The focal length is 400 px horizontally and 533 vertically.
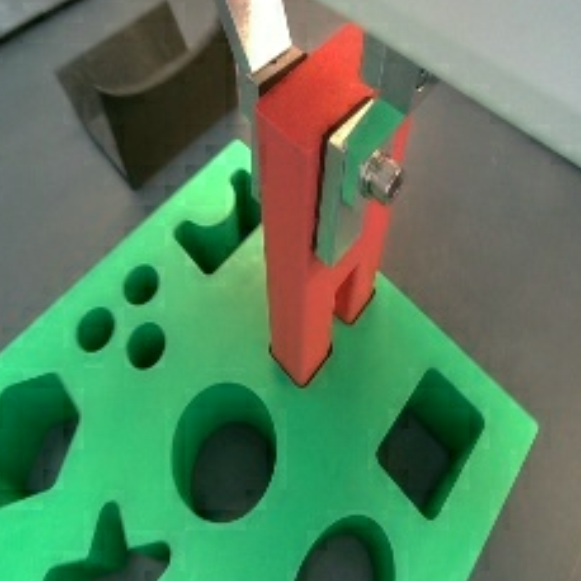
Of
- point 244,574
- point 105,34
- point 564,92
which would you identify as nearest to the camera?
point 564,92

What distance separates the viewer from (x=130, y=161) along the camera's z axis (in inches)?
12.27

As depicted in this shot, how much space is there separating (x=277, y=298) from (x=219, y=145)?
213 mm

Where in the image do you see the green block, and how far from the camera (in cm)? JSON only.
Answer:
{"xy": [39, 346], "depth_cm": 21.9}

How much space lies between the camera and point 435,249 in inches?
12.29

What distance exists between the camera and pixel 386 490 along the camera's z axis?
0.192 m

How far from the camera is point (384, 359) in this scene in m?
0.220

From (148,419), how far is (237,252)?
91mm

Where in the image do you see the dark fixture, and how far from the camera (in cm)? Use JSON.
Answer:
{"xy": [153, 102], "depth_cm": 30.2}

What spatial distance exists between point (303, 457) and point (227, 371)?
0.175 ft

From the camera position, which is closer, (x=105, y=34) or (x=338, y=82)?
(x=338, y=82)

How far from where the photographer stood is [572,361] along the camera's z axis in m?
0.277

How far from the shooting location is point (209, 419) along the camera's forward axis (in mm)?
235

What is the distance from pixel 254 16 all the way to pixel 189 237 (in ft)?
0.524

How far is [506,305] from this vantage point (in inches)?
11.55

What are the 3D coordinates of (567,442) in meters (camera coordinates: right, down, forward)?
(0.175, 0.072, 0.254)

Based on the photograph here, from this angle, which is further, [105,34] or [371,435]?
[105,34]

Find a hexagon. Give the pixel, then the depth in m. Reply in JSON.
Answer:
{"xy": [24, 442], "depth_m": 0.229}

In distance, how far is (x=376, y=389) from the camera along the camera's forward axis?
0.213 m

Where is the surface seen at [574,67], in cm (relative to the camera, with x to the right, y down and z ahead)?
(4.4, -2.6, 6.2)
